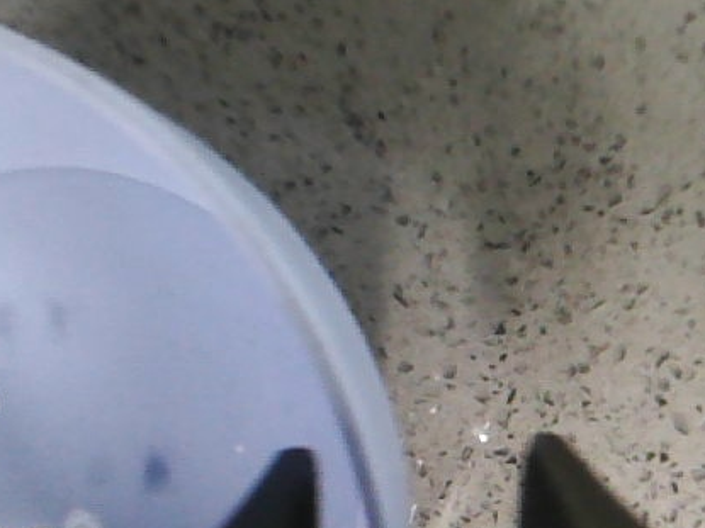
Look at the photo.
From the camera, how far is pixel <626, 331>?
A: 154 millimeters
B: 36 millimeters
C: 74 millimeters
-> A
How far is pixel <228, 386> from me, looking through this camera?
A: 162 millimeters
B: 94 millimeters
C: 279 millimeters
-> A
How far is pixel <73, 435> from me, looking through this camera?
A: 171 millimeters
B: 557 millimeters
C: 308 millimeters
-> A
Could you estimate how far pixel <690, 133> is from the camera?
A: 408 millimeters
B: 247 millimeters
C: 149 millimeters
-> C
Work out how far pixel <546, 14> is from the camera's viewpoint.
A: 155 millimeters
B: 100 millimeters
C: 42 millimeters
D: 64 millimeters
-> A
